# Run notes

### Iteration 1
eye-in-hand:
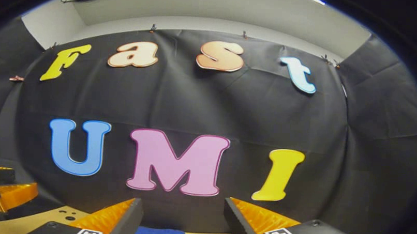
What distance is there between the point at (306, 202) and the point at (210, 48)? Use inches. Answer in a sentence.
The 3D distance between the point at (306, 202) and the point at (210, 48) comes to 41.5 inches.
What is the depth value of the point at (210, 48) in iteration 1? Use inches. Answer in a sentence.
The distance from the camera to the point at (210, 48) in iteration 1 comes out to 31.4 inches.

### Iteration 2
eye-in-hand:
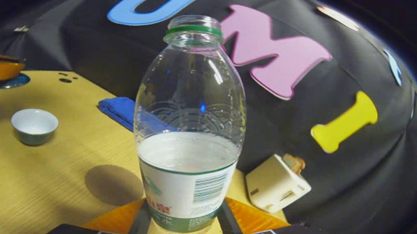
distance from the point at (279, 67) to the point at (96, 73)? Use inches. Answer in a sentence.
A straight line from the point at (279, 67) to the point at (96, 73) would be 29.9 inches long.

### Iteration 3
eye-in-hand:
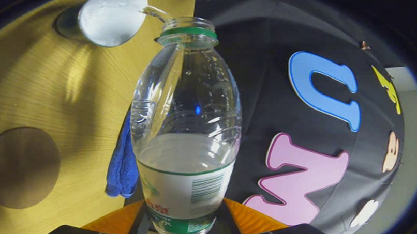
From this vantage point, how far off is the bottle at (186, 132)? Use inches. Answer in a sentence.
The bottle at (186, 132) sits 3.3 inches from the camera.
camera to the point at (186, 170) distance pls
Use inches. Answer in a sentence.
In this image, the depth of the point at (186, 170) is roughly 3.4 inches.

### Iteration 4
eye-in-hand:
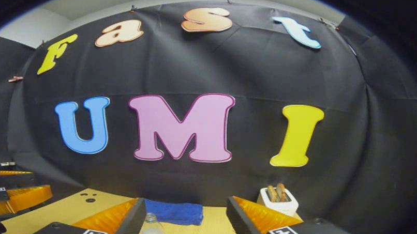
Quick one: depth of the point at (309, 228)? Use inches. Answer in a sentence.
The point at (309, 228) has a depth from the camera of 2.7 inches.
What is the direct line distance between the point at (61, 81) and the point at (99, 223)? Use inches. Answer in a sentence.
The distance of the point at (61, 81) from the point at (99, 223) is about 37.4 inches.
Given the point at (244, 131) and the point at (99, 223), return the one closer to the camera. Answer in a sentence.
Between the point at (244, 131) and the point at (99, 223), the one that comes first in depth is the point at (99, 223).
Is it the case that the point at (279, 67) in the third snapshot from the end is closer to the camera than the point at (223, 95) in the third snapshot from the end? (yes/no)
No.
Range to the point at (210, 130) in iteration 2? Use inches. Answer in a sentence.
From where the picture was taken, the point at (210, 130) in iteration 2 is about 3.4 inches away.
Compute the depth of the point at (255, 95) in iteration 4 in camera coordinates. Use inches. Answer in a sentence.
Relative to the camera, the point at (255, 95) in iteration 4 sits at a depth of 27.2 inches.
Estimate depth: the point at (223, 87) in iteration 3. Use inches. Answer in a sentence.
As far as I can tell, the point at (223, 87) in iteration 3 is 3.5 inches from the camera.
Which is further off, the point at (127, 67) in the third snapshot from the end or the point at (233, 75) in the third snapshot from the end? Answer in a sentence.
Checking the point at (127, 67) in the third snapshot from the end against the point at (233, 75) in the third snapshot from the end, the farther from the camera turns out to be the point at (127, 67) in the third snapshot from the end.
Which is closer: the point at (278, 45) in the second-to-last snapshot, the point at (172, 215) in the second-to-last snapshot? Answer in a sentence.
Comparing how far the point at (278, 45) in the second-to-last snapshot and the point at (172, 215) in the second-to-last snapshot are from the camera, the nearer is the point at (172, 215) in the second-to-last snapshot.
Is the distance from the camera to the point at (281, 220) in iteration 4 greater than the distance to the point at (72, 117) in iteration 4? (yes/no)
No.
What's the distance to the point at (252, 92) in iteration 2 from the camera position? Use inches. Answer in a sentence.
The camera is separated from the point at (252, 92) in iteration 2 by 24.7 inches.
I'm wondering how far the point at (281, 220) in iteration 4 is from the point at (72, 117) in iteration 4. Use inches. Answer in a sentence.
The 3D distance between the point at (72, 117) in iteration 4 and the point at (281, 220) in iteration 4 comes to 36.6 inches.
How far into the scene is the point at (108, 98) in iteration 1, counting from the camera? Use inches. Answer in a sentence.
From where the picture was taken, the point at (108, 98) in iteration 1 is about 26.9 inches away.
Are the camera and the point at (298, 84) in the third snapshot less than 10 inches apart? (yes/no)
No.
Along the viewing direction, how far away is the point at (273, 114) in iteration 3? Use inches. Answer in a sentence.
Along the camera's viewing axis, the point at (273, 114) in iteration 3 is 26.3 inches out.
